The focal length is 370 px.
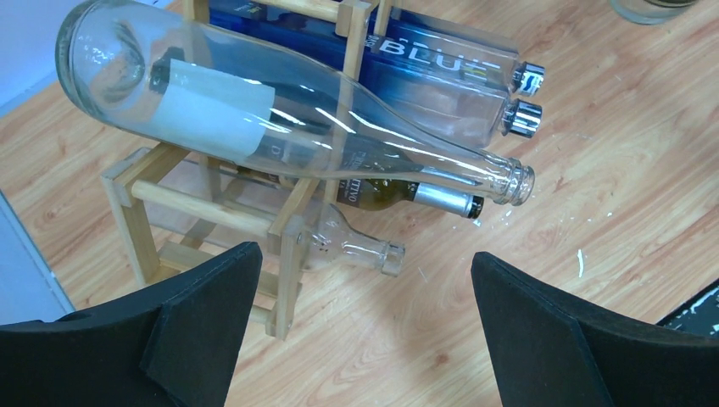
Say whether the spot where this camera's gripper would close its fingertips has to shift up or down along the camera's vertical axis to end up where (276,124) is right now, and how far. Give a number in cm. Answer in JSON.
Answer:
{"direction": "up", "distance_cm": 7.0}

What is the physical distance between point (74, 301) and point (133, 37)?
0.403m

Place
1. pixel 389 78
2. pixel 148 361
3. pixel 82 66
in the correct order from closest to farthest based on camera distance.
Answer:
pixel 148 361 < pixel 82 66 < pixel 389 78

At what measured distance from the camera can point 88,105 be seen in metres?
0.224

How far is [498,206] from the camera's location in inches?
18.04

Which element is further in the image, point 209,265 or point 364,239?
point 364,239

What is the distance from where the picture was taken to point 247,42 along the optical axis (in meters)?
0.231

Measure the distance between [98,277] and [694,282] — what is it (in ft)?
2.453

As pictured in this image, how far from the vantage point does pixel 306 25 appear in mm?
310

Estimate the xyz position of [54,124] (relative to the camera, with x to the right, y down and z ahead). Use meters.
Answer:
(-0.417, -0.111, 0.484)

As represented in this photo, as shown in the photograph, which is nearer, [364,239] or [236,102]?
[236,102]

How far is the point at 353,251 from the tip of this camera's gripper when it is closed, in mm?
163

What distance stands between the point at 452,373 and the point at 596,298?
0.199 meters

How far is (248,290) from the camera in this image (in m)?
0.139

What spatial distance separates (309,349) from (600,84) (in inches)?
19.70

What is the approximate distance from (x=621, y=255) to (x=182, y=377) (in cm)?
51.0

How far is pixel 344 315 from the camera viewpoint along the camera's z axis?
17.85 inches

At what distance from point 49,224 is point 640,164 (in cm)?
76.5

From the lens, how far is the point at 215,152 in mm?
236

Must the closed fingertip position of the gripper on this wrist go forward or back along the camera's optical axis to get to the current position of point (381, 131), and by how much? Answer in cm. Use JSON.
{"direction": "forward", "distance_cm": 8.1}

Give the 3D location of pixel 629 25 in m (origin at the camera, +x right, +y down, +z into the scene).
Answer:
(0.344, -0.237, 0.472)

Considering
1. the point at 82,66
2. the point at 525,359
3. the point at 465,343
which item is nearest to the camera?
the point at 525,359

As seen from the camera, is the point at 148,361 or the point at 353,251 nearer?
the point at 148,361

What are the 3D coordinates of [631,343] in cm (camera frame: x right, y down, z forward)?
(4.3, 2.2, 5.8)

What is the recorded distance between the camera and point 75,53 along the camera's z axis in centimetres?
21.2

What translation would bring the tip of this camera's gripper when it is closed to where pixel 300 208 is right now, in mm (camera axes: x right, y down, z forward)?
(-43, -18, 98)

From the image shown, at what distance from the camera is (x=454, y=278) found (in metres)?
0.453
